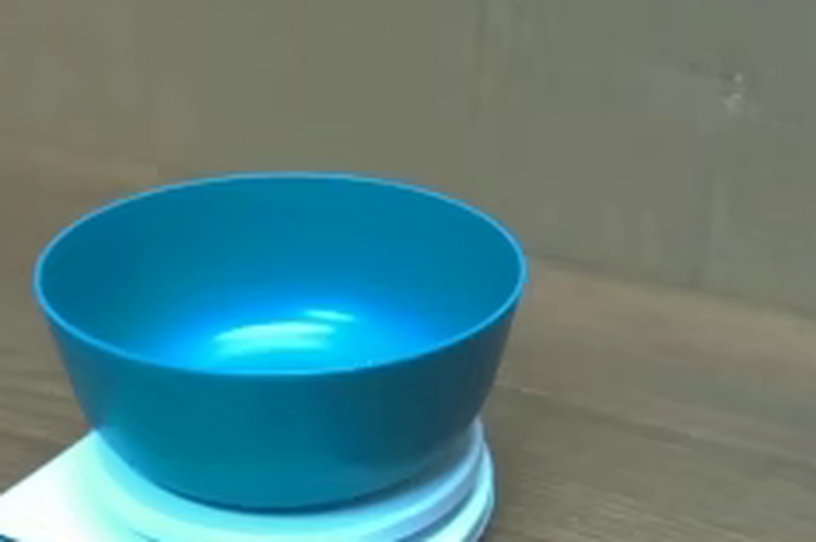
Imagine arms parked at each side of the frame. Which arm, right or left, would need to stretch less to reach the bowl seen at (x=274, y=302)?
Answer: left
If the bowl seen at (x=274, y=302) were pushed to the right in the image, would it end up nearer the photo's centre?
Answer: yes
